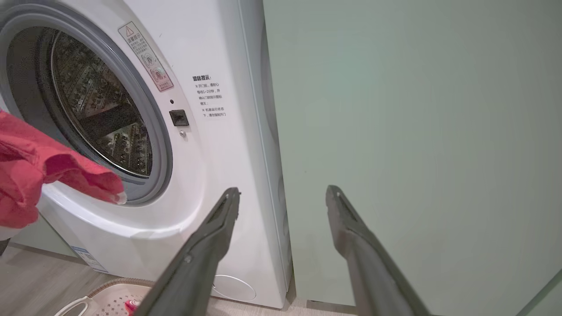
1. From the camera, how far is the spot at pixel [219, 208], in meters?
I'd estimate 0.091 m.
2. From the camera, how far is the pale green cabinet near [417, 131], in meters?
I'd estimate 0.228 m.
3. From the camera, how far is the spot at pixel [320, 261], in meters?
I'd estimate 0.375 m.
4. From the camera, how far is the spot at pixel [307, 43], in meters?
I'd estimate 0.204 m.
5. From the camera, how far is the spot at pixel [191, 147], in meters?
I'd estimate 0.317 m.
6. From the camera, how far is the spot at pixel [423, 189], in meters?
I'd estimate 0.263 m.
